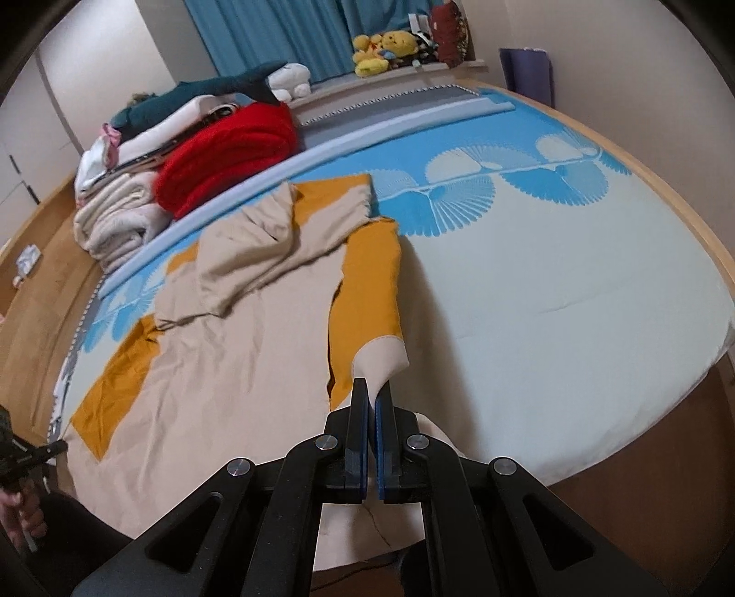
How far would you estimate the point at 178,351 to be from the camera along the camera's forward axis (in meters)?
0.436

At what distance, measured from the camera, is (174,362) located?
424 millimetres

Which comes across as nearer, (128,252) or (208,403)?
(208,403)

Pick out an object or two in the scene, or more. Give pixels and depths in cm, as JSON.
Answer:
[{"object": "bed", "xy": [551, 299], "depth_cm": 31.4}, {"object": "cloth", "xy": [230, 331], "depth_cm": 43.0}]

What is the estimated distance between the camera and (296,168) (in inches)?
30.18

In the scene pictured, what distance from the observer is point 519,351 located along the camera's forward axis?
29.2 cm

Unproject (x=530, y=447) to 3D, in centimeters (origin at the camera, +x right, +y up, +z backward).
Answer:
(16.5, -13.8, -22.8)

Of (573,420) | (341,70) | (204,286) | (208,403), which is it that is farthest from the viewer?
(341,70)

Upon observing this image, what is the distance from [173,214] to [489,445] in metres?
1.200

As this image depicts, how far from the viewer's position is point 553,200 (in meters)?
0.413

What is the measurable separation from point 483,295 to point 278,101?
109.8 centimetres

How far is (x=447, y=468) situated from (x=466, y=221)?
1.457 feet

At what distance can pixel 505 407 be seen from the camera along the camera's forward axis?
0.263 meters

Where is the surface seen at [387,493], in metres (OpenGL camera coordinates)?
(0.005, -0.047, -0.063)

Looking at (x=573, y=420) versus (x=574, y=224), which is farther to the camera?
(x=574, y=224)

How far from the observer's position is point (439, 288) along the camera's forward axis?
1.235 feet

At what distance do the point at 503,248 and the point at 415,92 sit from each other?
1.150 metres

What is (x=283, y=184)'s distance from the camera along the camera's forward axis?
60.7cm
